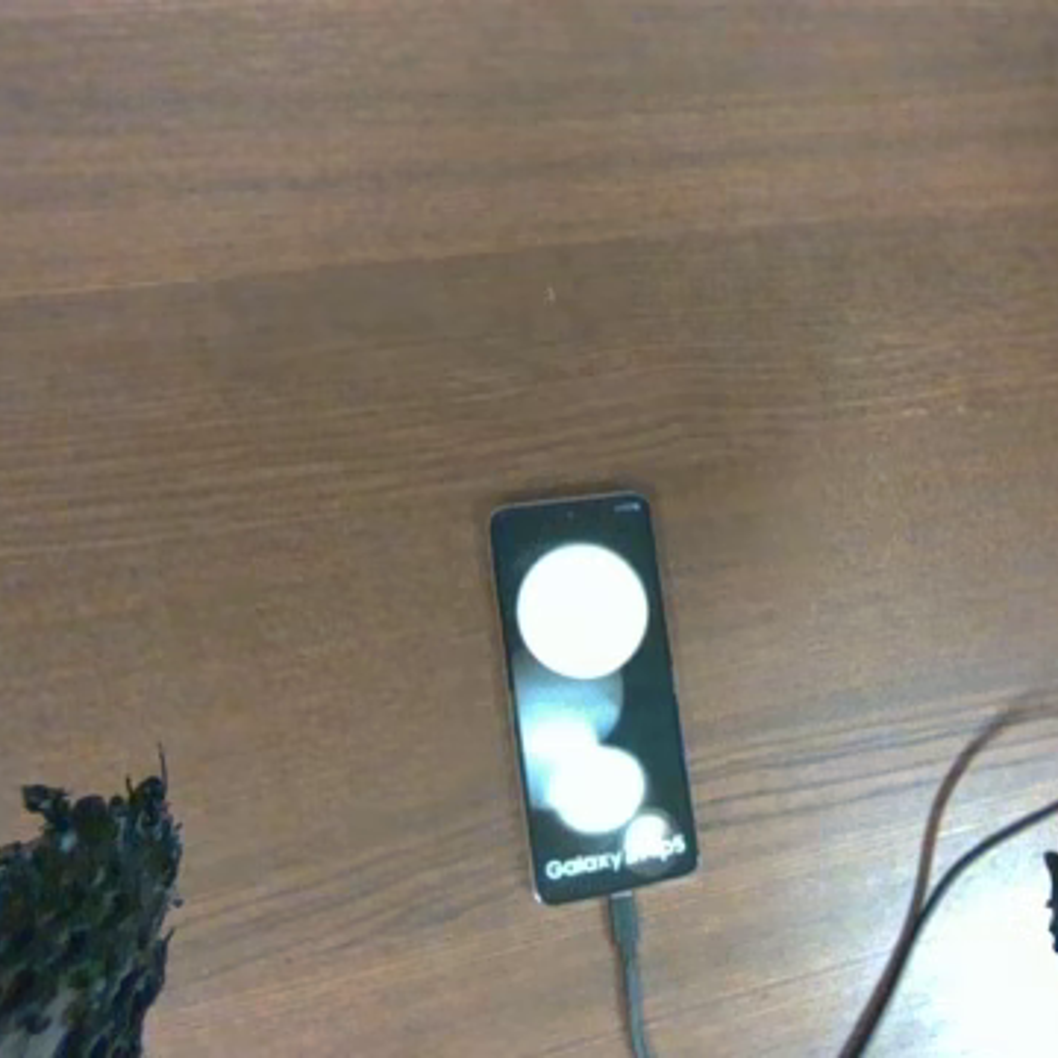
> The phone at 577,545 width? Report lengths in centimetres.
Roughly 6.9 centimetres.
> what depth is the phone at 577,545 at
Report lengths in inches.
Roughly 16.0 inches.
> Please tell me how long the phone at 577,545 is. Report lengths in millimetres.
Roughly 163 millimetres.
